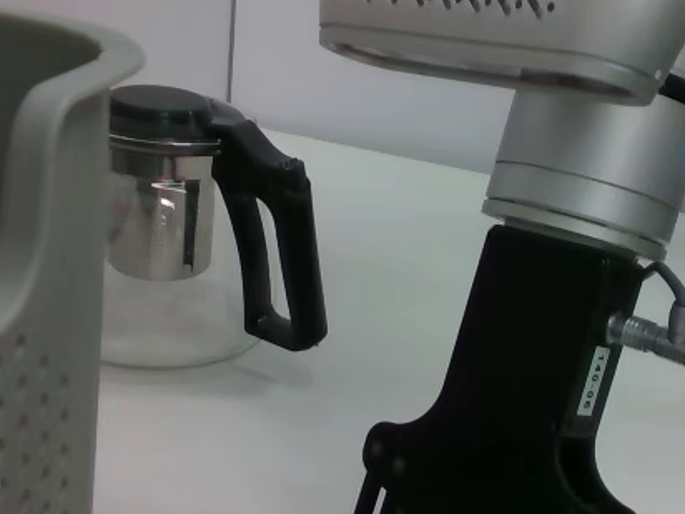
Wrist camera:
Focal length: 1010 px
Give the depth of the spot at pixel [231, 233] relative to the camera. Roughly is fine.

Roughly 53 cm.

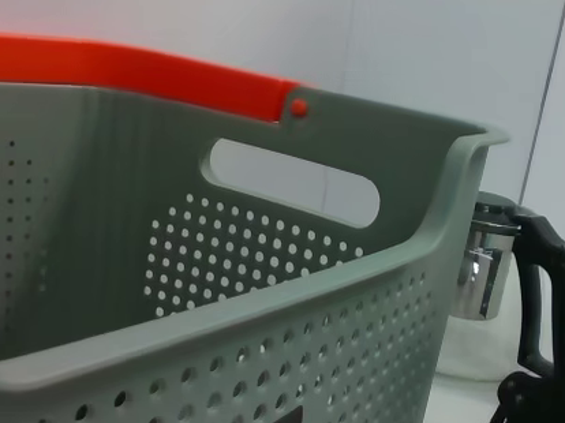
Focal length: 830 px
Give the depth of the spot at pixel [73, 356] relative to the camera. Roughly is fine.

Roughly 17 cm.

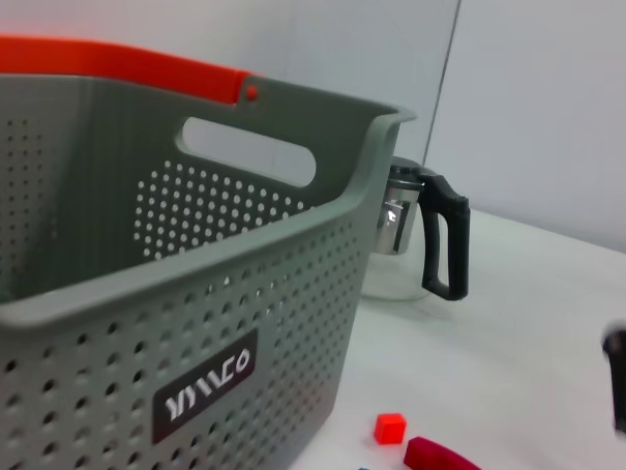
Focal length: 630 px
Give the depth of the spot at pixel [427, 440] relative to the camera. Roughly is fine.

Roughly 37 cm.

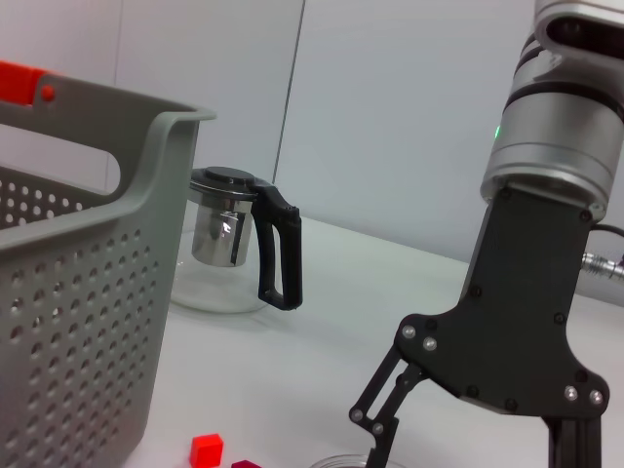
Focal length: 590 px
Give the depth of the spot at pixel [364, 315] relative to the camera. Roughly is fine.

Roughly 61 cm.

